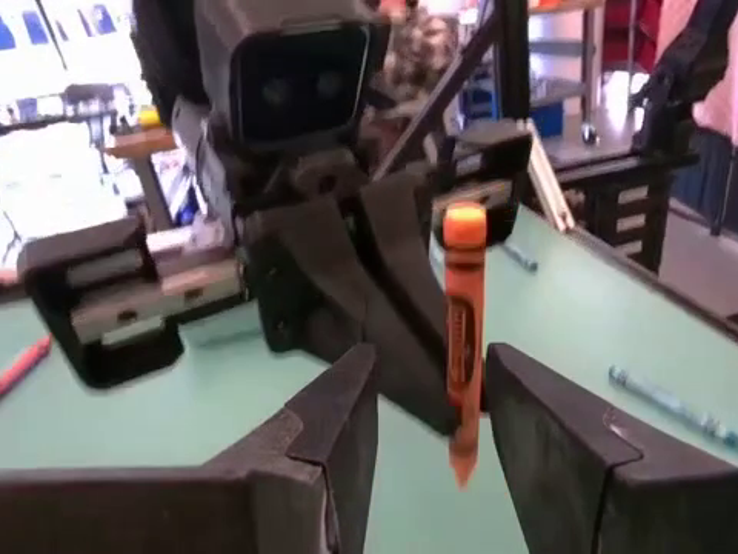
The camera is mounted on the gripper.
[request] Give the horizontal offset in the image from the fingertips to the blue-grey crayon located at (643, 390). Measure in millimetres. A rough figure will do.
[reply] 159 right
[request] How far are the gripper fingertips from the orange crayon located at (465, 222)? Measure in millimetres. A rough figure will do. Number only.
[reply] 33
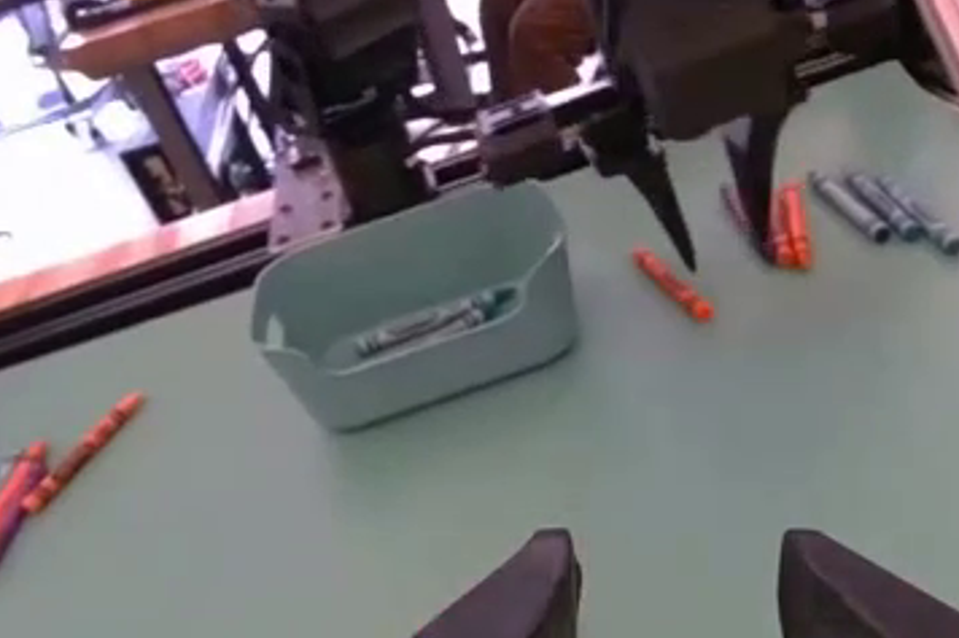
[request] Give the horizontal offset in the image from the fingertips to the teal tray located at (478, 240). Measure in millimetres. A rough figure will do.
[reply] 76 left
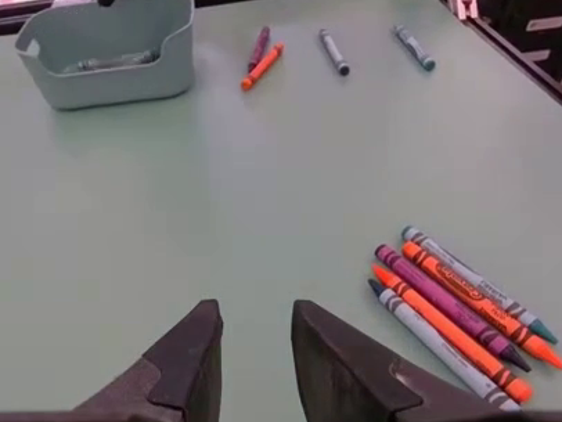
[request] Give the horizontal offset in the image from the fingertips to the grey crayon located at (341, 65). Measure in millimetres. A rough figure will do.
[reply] 107 right
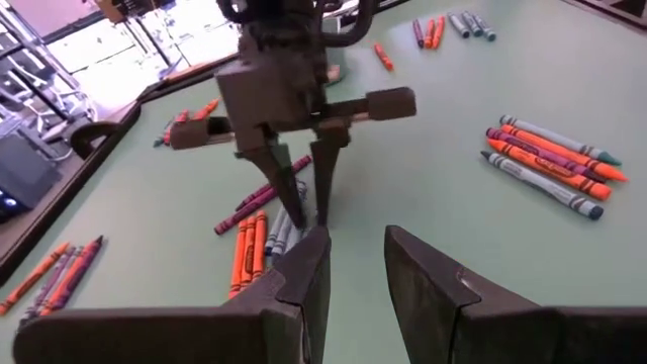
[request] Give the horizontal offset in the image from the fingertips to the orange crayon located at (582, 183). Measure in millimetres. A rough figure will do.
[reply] 156 right
